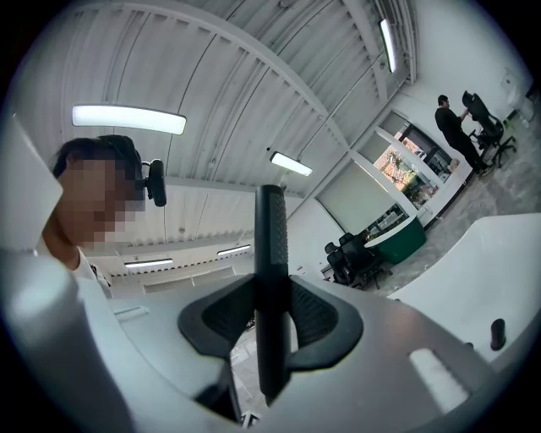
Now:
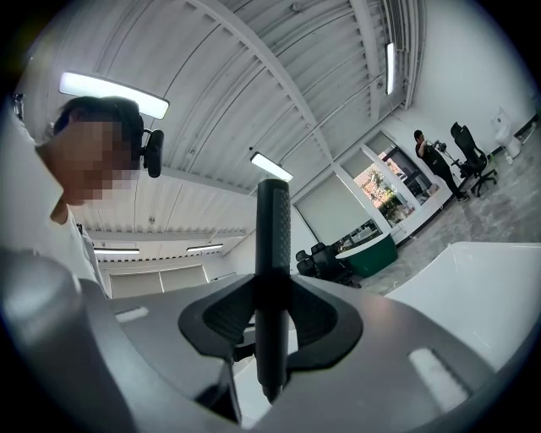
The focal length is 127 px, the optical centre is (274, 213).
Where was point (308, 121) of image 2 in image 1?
[319, 112]
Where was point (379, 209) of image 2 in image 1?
[402, 191]
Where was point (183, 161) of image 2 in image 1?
[206, 170]
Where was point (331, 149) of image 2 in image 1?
[346, 136]
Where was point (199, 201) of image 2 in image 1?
[224, 206]
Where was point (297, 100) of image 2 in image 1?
[305, 94]
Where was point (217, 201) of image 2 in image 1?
[242, 204]
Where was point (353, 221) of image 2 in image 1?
[378, 207]
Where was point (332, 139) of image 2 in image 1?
[346, 127]
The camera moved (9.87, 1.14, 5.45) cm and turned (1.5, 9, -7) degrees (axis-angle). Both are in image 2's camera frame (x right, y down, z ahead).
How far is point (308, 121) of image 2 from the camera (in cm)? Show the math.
In image 1: (319, 112)
Lens distortion: too large to triangulate
Depth by eye: about 182.7 cm
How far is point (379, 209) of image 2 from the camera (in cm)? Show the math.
In image 1: (402, 191)
Lens distortion: too large to triangulate
Depth by eye: about 258.8 cm
